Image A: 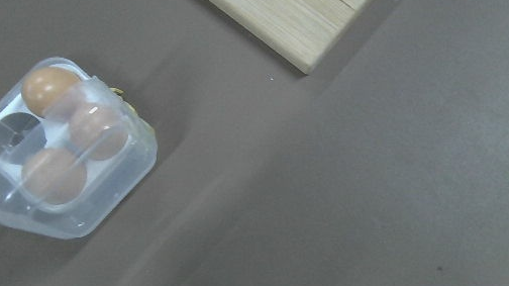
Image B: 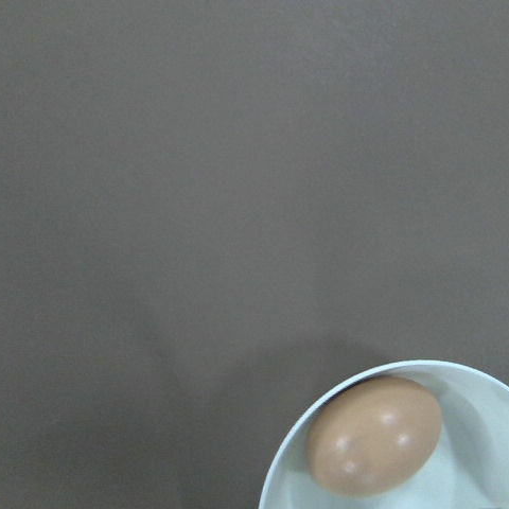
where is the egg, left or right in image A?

left

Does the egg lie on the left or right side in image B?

right

